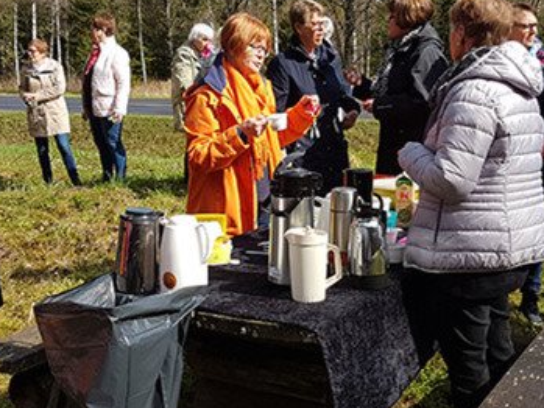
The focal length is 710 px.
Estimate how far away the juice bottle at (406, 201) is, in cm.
329.5
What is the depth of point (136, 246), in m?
2.418
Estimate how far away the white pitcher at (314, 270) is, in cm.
227.7
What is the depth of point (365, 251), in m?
2.461
